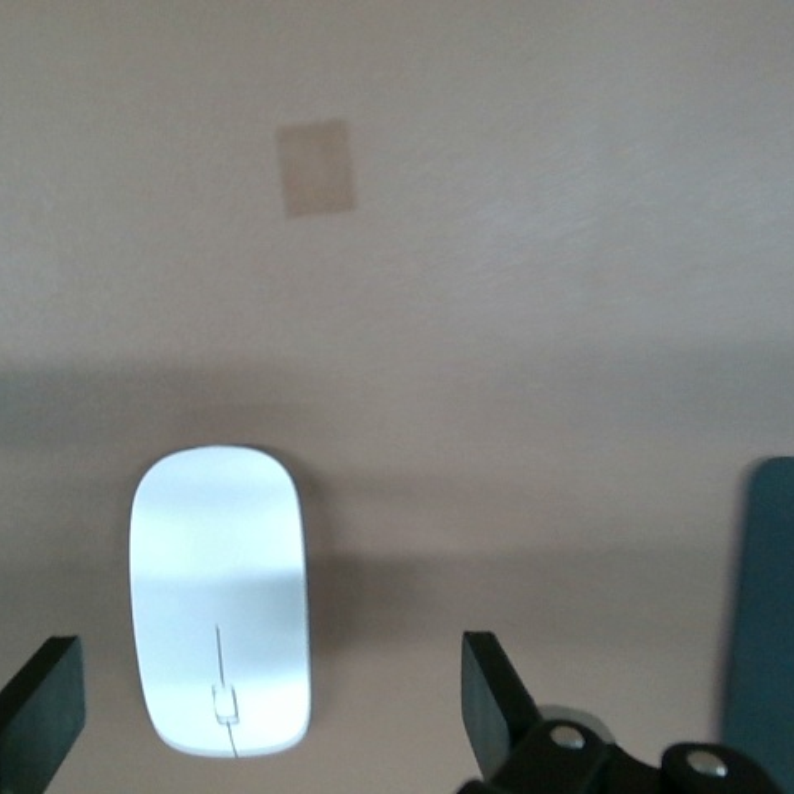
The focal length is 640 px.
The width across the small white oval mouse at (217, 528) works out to 5.8 centimeters.
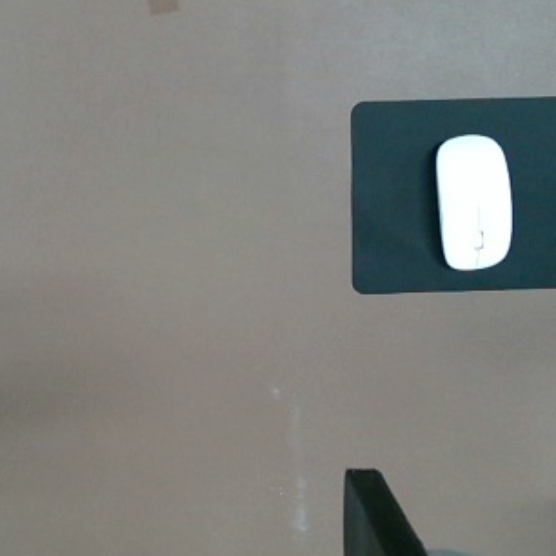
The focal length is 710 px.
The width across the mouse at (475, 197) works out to 5.9 centimeters.
